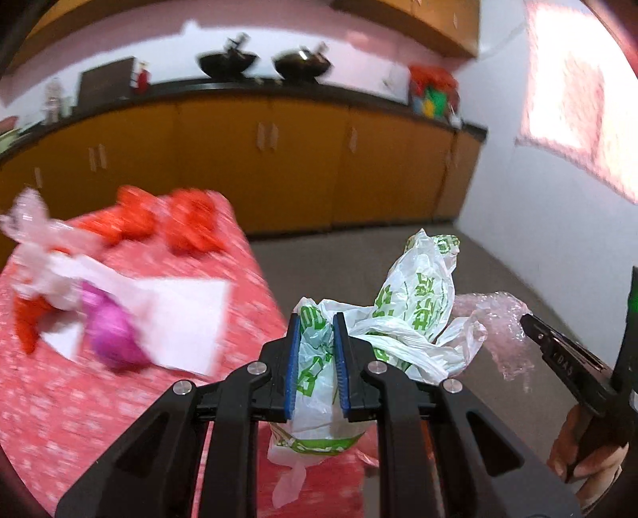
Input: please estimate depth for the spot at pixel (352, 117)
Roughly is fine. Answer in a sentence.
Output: Seen from the camera, the spot at pixel (352, 117) lies at a depth of 101 cm.
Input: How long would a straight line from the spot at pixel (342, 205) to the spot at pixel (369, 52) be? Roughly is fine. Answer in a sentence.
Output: The direct distance between the spot at pixel (342, 205) and the spot at pixel (369, 52) works out to 121 cm.
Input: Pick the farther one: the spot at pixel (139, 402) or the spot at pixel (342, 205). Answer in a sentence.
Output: Of the spot at pixel (139, 402) and the spot at pixel (342, 205), the more distant from the viewpoint is the spot at pixel (342, 205).
